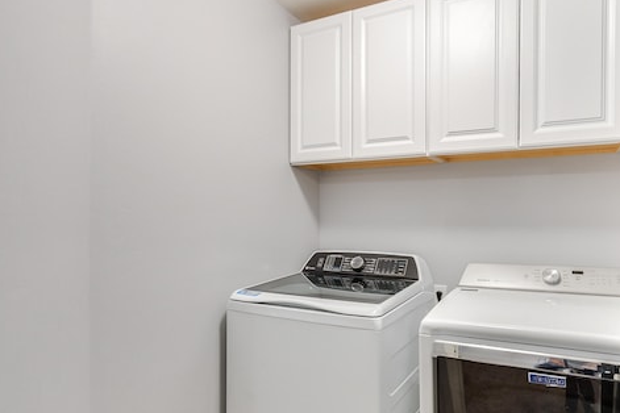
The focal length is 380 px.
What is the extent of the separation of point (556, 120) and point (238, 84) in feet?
4.33

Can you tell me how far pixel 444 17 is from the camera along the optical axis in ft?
5.32

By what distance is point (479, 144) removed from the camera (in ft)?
5.13

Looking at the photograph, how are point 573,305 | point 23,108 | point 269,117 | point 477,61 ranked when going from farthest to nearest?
point 269,117 > point 477,61 > point 573,305 > point 23,108

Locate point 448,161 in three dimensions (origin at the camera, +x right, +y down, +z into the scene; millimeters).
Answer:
(709, -230, 1898)

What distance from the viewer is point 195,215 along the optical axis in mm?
1520

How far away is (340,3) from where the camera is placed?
1.97 m

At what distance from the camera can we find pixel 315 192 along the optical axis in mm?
2304

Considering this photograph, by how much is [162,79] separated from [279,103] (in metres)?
0.69

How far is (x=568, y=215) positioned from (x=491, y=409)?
100cm

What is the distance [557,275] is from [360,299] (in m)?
0.86

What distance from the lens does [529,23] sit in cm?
144

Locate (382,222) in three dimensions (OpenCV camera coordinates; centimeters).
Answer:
(41, 9, 212)

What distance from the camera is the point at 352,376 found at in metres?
1.34

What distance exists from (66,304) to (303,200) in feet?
4.20

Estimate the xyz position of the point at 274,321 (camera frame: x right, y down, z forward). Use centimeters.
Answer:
(-13, 45, 151)

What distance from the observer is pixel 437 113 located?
64.8 inches

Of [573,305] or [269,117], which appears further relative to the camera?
[269,117]

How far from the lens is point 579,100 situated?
1.36m

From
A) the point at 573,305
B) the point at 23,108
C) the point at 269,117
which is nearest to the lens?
the point at 23,108

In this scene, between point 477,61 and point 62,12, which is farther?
point 477,61

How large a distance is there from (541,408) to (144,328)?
128 cm

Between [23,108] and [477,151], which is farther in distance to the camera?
[477,151]
